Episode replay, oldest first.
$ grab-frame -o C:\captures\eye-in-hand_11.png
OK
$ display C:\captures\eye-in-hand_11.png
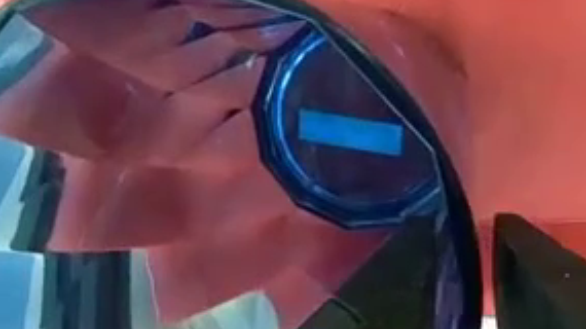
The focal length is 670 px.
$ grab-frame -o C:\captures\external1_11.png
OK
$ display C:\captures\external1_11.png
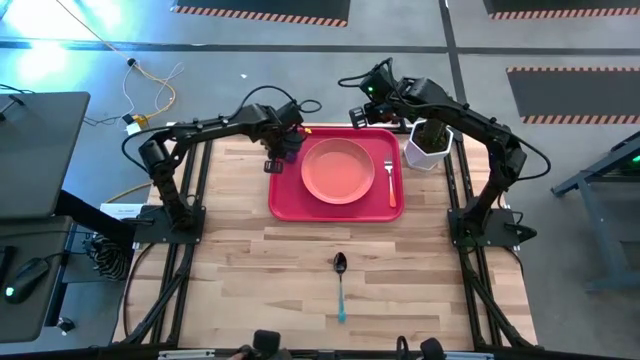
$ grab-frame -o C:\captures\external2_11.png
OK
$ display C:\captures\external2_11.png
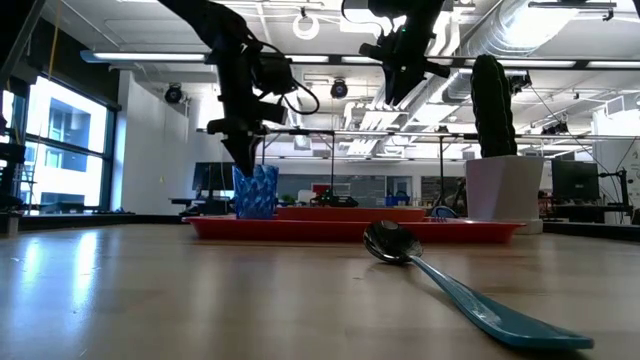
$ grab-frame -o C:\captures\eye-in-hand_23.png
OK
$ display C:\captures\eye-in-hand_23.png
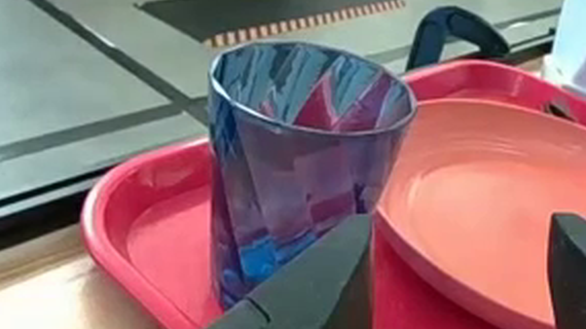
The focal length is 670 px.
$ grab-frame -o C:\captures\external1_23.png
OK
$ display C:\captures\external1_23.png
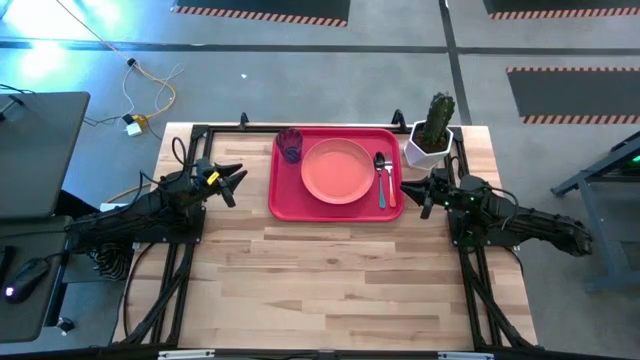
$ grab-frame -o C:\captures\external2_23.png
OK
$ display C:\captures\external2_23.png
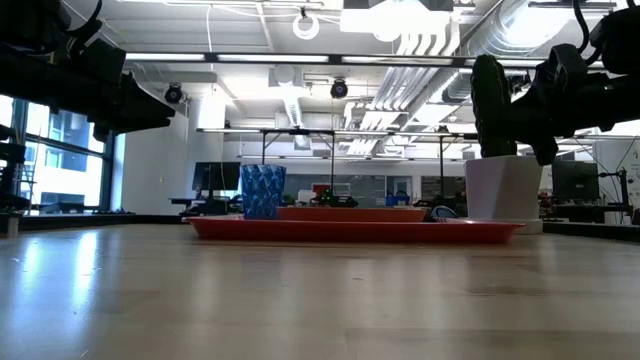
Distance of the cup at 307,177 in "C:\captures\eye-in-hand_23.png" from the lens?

about 26.9 centimeters

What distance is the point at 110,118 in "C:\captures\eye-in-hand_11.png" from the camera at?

about 13.1 centimeters

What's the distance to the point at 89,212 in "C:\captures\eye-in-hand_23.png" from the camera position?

about 34.3 centimeters

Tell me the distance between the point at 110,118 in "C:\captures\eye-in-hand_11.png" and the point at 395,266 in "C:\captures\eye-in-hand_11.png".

about 6.9 centimeters

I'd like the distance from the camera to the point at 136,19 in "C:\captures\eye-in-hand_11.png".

about 12.2 centimeters

